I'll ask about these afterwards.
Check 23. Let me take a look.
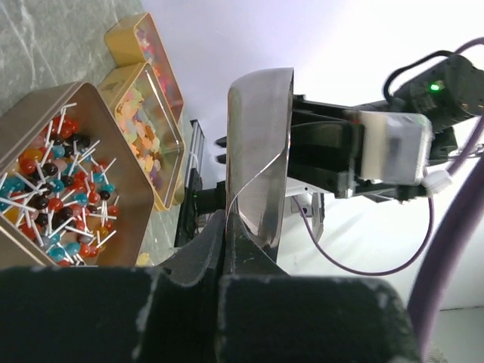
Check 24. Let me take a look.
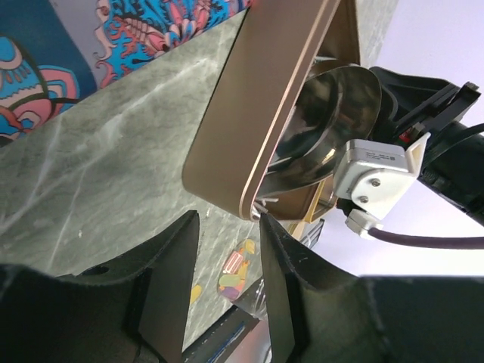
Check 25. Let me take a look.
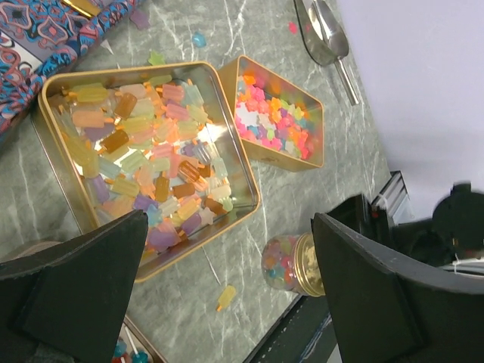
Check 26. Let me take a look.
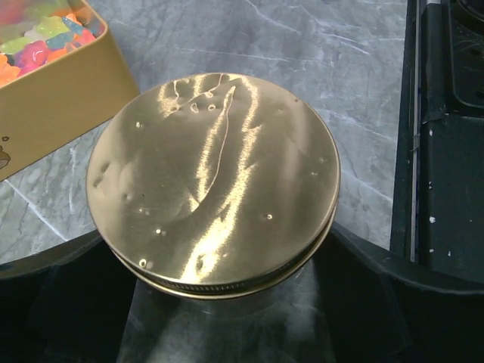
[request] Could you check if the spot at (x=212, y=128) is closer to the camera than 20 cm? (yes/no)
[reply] yes
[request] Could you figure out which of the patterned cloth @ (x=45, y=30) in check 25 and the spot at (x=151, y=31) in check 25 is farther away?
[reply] the spot at (x=151, y=31) in check 25
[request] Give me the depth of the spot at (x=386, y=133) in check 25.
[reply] 79.0 cm
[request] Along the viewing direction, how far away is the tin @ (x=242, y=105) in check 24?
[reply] 20.0 cm
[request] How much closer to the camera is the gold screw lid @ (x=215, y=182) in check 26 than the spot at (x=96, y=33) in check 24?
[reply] 3.5 cm
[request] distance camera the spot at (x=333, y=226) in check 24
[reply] 88.4 cm
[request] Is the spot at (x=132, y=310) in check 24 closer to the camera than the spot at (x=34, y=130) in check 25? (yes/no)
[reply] yes
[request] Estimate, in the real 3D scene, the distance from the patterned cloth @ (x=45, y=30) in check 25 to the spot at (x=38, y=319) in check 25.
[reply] 30.1 cm
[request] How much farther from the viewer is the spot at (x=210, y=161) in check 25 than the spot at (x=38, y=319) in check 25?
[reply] 30.0 cm
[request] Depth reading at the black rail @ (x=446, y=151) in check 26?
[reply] 17.0 cm
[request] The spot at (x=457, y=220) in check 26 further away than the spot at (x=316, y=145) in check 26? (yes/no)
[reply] yes
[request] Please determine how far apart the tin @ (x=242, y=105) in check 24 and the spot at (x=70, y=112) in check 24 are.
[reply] 10.5 cm
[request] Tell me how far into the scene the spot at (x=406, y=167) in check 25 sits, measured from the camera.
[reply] 80.0 cm
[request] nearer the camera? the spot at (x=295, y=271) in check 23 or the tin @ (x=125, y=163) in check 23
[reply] the tin @ (x=125, y=163) in check 23
